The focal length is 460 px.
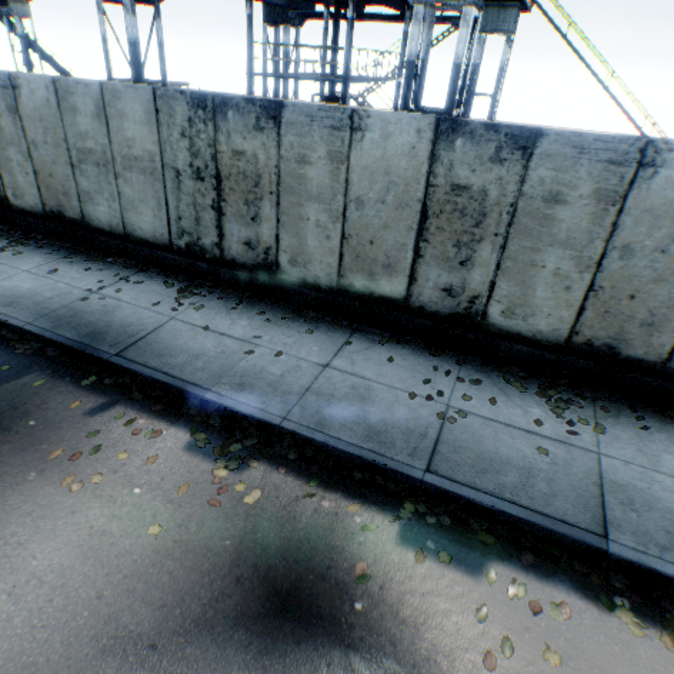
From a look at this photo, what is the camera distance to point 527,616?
4.30 m

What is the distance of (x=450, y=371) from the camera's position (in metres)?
7.13

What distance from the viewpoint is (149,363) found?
6674 mm

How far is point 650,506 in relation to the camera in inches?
208

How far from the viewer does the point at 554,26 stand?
12.7m

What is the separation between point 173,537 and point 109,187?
7410 millimetres

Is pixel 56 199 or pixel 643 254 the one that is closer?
pixel 643 254

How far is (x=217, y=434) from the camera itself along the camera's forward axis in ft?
19.2

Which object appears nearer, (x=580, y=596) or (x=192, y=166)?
(x=580, y=596)

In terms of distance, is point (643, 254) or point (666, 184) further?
point (643, 254)

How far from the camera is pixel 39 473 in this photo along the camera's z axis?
5.05 meters

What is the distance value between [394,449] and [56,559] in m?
3.76

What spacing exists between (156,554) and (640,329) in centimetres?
668

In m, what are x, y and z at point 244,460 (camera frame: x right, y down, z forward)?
(-1.14, 1.51, 5.52)

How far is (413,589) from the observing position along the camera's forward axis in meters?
4.39

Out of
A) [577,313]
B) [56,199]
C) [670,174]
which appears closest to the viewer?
[670,174]

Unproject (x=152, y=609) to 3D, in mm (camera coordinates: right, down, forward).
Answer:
(-1649, 2414, 3966)

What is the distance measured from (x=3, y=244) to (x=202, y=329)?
6090mm

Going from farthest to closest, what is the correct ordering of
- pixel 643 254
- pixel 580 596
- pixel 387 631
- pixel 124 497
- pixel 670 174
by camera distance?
pixel 643 254 > pixel 670 174 > pixel 124 497 > pixel 580 596 > pixel 387 631

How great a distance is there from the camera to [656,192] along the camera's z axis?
18.9ft

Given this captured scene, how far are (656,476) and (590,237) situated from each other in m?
3.06

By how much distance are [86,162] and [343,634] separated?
9.44 m

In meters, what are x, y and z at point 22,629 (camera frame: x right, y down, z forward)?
(-2.66, 2.47, 3.71)
